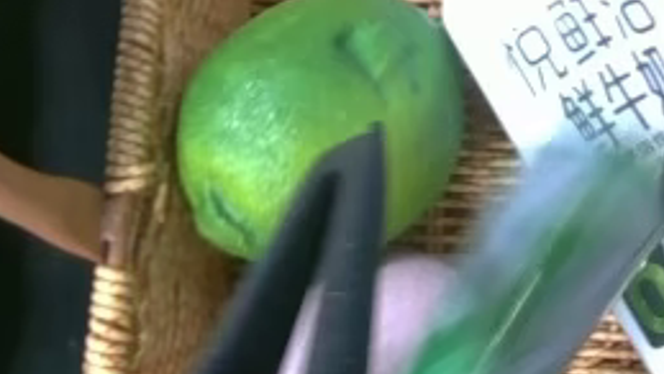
| Euclidean distance the spot at x=93, y=11 to the white bottle at x=585, y=55 (mm) | 171 |
| Euclidean distance the spot at x=539, y=47 to the spot at x=329, y=137 (mm) | 53 |
| Euclidean distance the spot at x=403, y=52 to the spot at x=596, y=11 (mm) | 46 |
| Euclidean distance the spot at x=437, y=111 to the spot at x=429, y=60 (mm) | 13 |
